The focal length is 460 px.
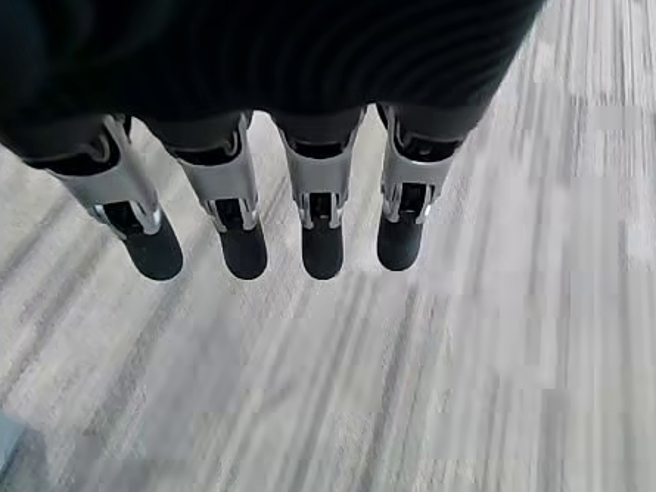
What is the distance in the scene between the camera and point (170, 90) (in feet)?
0.200

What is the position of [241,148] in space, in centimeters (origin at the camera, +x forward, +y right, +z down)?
(10.0, -1.8, -2.0)

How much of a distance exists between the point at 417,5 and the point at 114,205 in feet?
0.277

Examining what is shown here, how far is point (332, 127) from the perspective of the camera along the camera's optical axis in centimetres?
8.1

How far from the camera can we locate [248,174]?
0.391ft

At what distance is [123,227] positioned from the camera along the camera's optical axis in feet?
0.411

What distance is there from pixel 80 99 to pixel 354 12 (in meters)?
0.035

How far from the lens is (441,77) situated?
6.7 centimetres

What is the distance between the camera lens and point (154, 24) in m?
0.051

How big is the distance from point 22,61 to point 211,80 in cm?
1.9

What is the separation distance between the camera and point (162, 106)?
64mm

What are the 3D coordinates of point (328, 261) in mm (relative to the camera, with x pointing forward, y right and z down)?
(167, 0, 6)

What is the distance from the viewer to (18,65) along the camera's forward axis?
0.167 ft

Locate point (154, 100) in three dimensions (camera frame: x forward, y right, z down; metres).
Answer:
(0.063, -0.022, -0.019)

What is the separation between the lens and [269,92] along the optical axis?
6.4 centimetres
